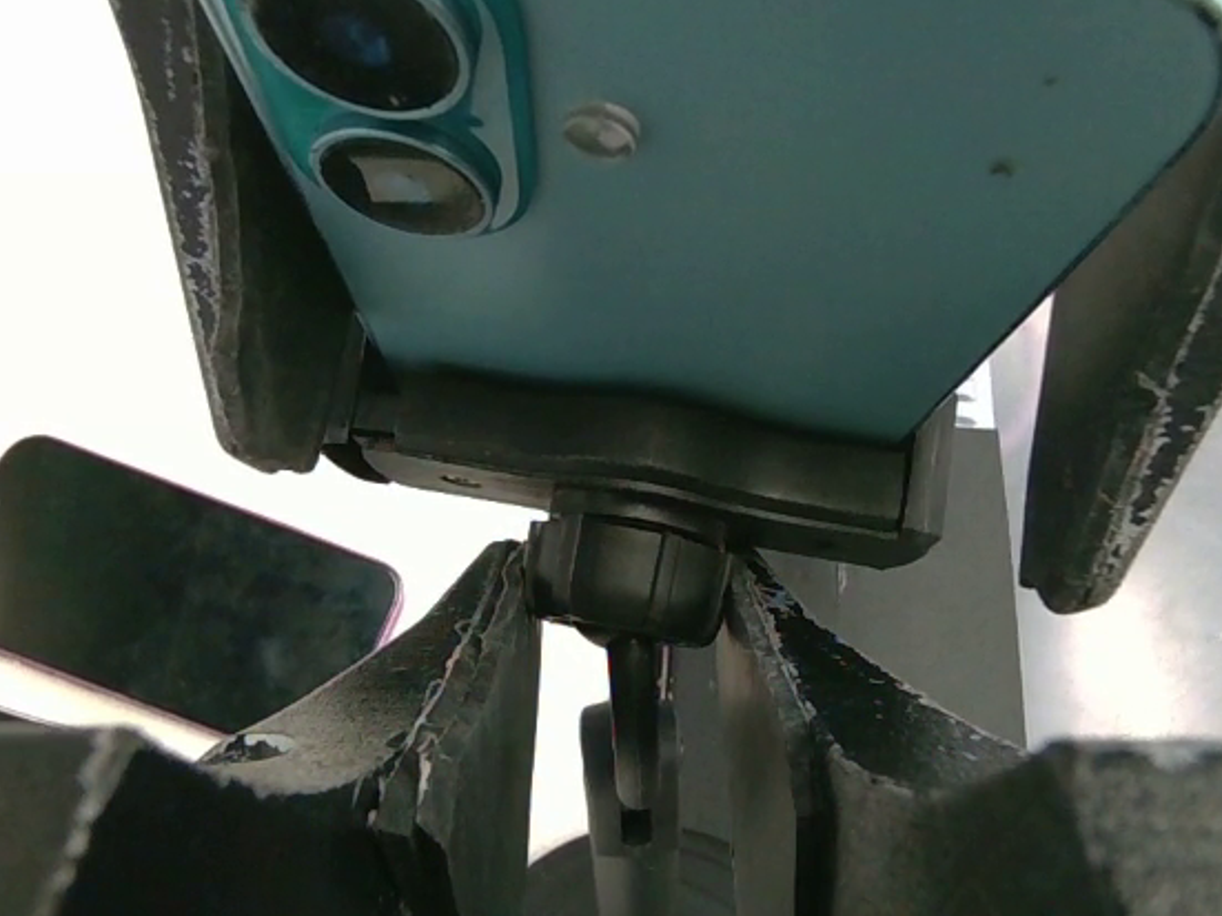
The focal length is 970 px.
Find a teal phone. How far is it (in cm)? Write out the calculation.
Position in the image: (710, 149)
Opposite edges: (291, 174), (1158, 174)
Size in the image = 1158 - 291 = 867 px
Actual size ≈ 6.8 cm
Depth = focal length · actual size / size in the image = 970 · 6.8 / 867 = 7.6 cm
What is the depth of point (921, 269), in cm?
8.2
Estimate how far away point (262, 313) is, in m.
0.095
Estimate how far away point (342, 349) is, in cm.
11.1
